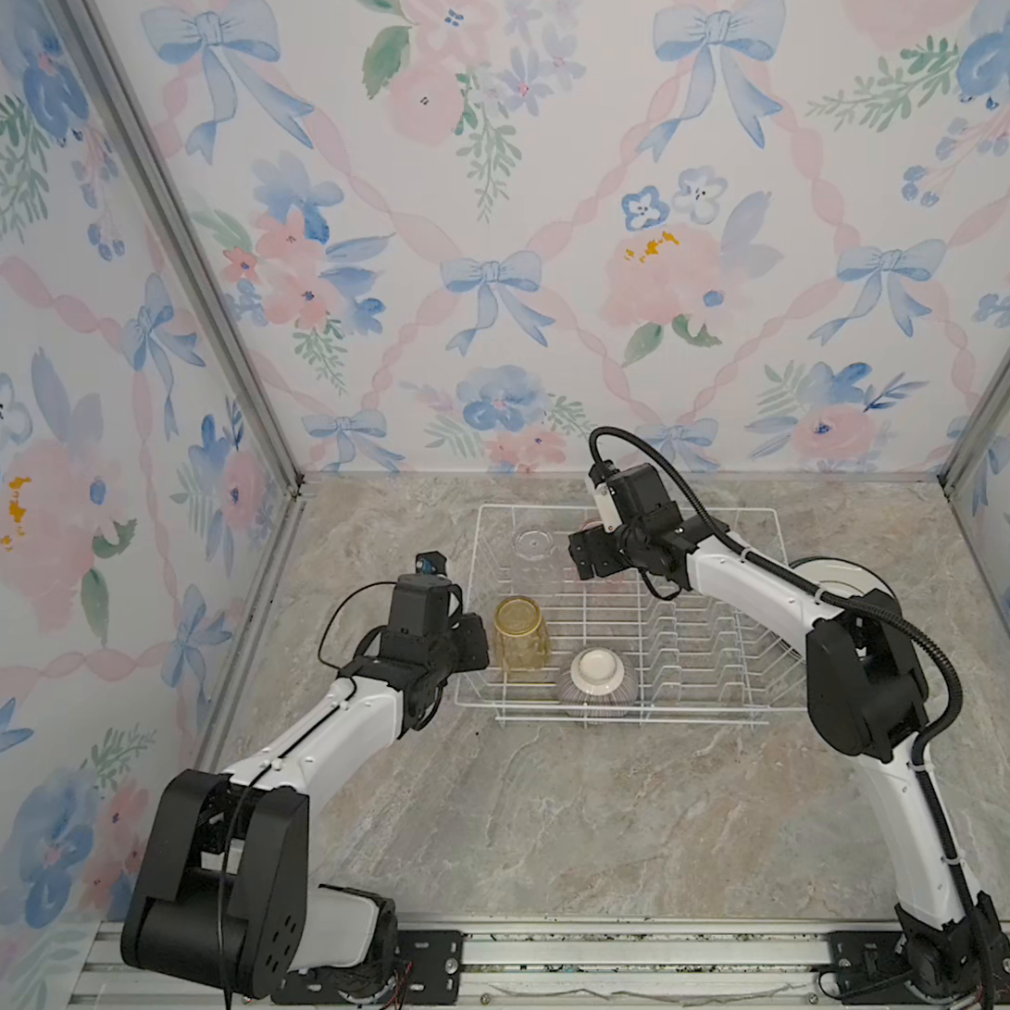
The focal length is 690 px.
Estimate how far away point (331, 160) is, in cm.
86.1
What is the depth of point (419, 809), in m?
0.87
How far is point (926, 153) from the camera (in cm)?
85.7
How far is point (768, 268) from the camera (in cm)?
97.1
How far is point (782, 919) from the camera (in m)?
0.80
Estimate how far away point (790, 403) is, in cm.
115.1
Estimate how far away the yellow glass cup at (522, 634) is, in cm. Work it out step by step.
Opposite edges: (522, 596), (522, 672)
Real size ≈ 10.2 cm
Apparent size = 672 − 596 = 76 px
Depth = focal length × real size / apparent size = 690 × 10.2 / 76 = 92.6 cm
